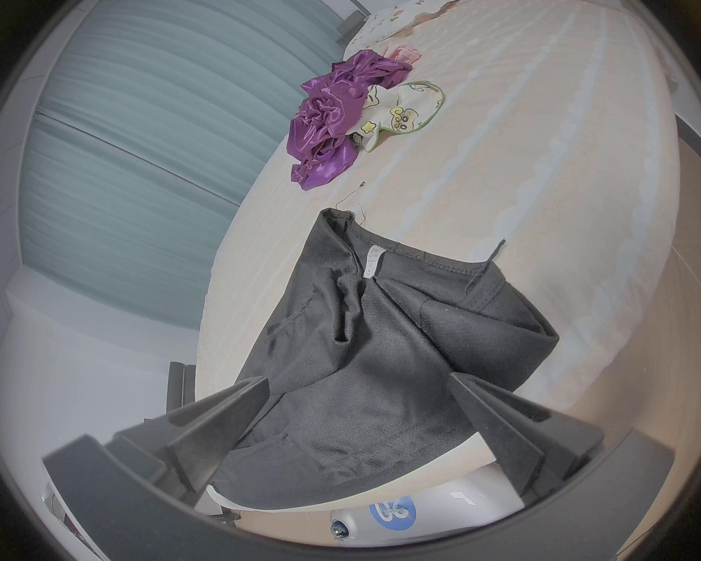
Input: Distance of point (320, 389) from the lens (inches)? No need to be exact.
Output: 6
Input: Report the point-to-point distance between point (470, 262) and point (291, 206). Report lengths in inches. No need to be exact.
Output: 14
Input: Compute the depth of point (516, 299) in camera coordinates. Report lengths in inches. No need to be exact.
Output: 3
